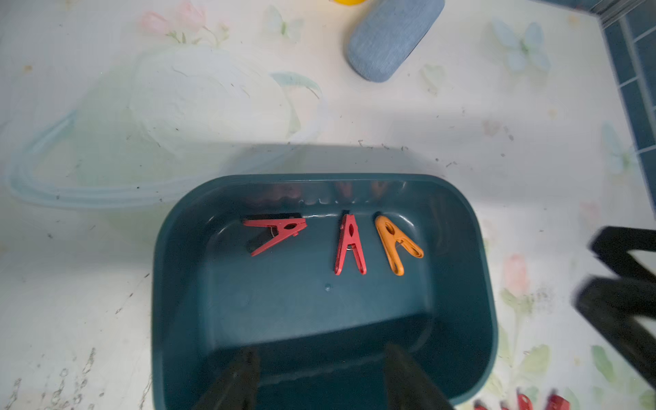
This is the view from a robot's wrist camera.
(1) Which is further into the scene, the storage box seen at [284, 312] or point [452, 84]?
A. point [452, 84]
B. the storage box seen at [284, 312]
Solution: A
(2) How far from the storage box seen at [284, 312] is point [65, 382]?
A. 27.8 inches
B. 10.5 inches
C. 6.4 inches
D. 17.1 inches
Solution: C
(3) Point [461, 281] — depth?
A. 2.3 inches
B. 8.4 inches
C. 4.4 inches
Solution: B
